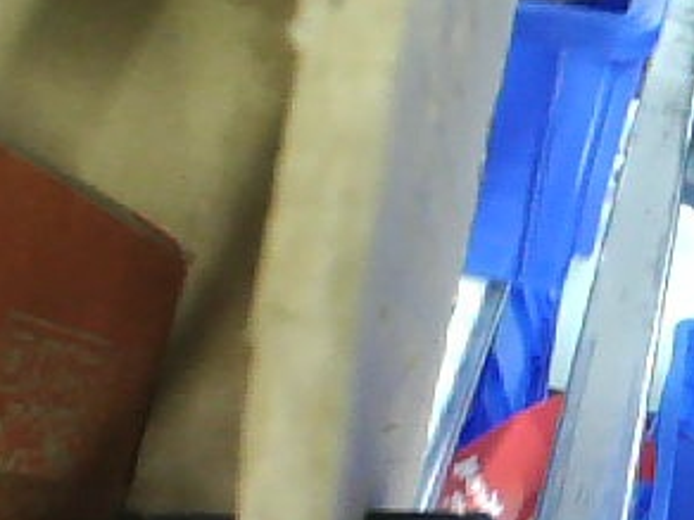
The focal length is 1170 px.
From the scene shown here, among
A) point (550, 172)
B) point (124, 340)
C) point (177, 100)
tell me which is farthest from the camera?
point (550, 172)

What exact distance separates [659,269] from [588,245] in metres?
0.065

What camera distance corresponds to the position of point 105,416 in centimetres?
18.2

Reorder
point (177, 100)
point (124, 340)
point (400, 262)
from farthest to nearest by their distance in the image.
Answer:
point (177, 100) > point (124, 340) > point (400, 262)

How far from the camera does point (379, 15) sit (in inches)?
2.84

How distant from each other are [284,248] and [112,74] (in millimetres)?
218

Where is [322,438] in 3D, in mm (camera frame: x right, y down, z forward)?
(-2, 11, 74)

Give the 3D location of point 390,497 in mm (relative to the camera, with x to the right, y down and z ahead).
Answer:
(5, 28, 139)

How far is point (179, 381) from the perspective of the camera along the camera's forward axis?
8.74 inches

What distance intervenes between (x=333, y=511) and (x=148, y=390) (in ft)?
0.442

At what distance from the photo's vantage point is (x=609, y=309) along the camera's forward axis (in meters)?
0.614

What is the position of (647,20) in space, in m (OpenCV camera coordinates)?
(0.143, -0.115, 0.573)

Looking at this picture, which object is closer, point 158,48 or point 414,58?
point 414,58

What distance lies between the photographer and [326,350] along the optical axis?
0.236 ft

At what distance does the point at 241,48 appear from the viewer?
28.0cm

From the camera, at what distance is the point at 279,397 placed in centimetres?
7.2

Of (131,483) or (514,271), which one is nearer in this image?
(131,483)

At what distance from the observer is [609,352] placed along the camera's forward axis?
1.943ft

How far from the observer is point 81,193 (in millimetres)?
154

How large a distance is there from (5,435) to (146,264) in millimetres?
43

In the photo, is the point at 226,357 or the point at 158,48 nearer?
the point at 226,357

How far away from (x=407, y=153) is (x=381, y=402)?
2.5 centimetres

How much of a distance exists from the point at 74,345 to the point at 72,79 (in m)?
0.130
